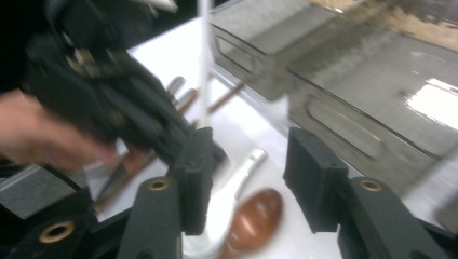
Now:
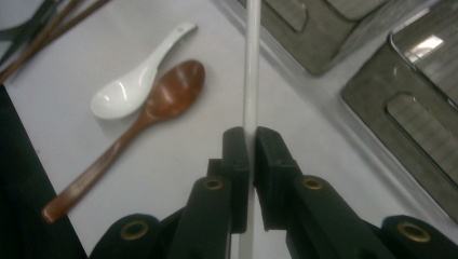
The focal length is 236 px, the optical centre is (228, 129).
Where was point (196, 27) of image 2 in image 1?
[266, 154]
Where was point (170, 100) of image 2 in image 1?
[251, 232]
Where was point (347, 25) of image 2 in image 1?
[433, 159]
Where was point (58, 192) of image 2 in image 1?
out of view
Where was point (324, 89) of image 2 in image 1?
[412, 212]
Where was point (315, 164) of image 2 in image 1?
out of view
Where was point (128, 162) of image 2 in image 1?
out of view
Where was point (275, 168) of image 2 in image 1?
on the gripper
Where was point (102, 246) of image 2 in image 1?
on the gripper
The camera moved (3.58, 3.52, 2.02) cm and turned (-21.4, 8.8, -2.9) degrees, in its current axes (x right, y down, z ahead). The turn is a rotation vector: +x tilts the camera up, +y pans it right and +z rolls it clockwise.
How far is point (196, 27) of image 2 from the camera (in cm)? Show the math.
Match in image 1: (266, 154)
Lens distortion: small
Without the rotation = (266, 154) rotated by (21.4, -8.8, 2.9) degrees = (231, 65)
Disparity in y = 65 − 27 = 38 px
Pixels from centre = 65 − 129 = -64 px
Depth = (focal length × move down − pixels from centre × move ahead) / disparity = (236 × 3.52 − (-64) × 2.02) / 38 = (830.72 − (-129.28)) / 38 = 960 / 38 = 25.3 cm
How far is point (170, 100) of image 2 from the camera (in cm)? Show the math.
Match in image 1: (251, 232)
Lens distortion: small
Without the rotation = (251, 232) rotated by (21.4, -8.8, 2.9) degrees = (211, 138)
Disparity in x = 211 − 170 = 41 px
Pixels from centre = 211 − 228 = -17 px
Depth = (focal length × move right − pixels from centre × move ahead) / disparity = (236 × 3.58 − (-17) × 2.02) / 41 = (844.88 − (-34.34)) / 41 = 879.22 / 41 = 21.4 cm
